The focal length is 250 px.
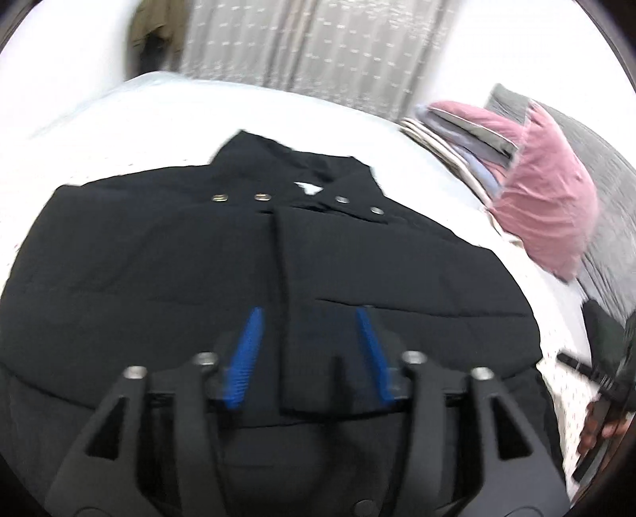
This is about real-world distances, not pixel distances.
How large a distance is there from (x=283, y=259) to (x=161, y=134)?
17.12 inches

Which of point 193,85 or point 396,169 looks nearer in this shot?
point 396,169

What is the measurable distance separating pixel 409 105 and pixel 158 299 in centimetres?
250.2

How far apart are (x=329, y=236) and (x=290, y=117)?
1.952 ft

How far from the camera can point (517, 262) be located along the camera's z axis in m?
0.45

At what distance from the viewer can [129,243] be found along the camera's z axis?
158mm

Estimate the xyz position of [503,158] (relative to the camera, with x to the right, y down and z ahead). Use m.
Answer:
(0.629, -0.309, 0.562)

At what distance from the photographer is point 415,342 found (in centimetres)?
17.0

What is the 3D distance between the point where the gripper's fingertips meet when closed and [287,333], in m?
0.03

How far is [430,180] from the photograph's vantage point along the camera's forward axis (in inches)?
24.03

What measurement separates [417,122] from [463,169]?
0.51 meters

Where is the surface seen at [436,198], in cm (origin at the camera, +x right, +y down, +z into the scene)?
(30.7, -13.3, 52.6)

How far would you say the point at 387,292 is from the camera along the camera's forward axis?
20.0 centimetres

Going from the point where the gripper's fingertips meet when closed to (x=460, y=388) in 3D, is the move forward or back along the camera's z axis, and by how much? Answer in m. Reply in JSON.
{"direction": "back", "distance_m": 0.071}

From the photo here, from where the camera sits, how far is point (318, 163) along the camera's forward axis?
37.4cm

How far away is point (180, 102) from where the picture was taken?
1.933ft

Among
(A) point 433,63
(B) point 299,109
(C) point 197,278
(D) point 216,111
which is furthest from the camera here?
(A) point 433,63

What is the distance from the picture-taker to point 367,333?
99 millimetres

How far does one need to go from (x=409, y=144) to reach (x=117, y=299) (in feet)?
3.44

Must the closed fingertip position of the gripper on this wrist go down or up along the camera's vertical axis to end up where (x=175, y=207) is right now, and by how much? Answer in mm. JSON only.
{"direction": "up", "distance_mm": 77}

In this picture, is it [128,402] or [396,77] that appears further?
[396,77]

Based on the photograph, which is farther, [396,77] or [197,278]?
[396,77]

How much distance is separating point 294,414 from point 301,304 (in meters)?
0.08

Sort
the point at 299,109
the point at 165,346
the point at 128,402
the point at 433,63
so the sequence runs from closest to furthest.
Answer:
the point at 128,402 < the point at 165,346 < the point at 299,109 < the point at 433,63

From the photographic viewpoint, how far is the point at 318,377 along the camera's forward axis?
133mm

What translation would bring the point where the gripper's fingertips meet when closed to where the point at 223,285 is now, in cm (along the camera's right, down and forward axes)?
(-6.1, -1.2, 3.3)

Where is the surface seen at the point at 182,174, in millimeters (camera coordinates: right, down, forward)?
(-156, -95, 258)
